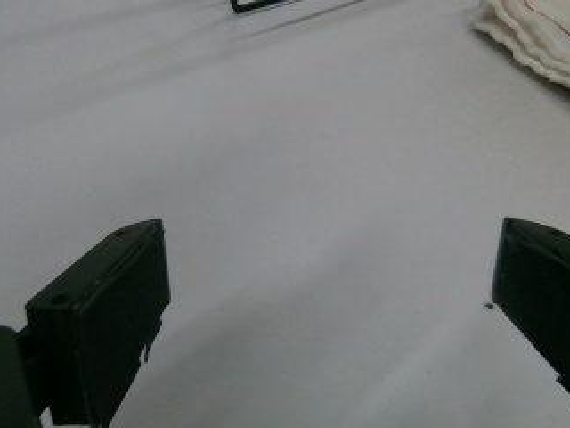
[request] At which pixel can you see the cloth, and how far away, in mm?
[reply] (569, 45), 239 mm
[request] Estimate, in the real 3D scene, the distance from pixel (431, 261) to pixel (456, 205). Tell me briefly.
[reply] It's about 34 mm.
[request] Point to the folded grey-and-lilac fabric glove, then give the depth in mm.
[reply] I can't see the folded grey-and-lilac fabric glove here.
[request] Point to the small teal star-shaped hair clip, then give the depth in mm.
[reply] The camera can't see the small teal star-shaped hair clip from here.
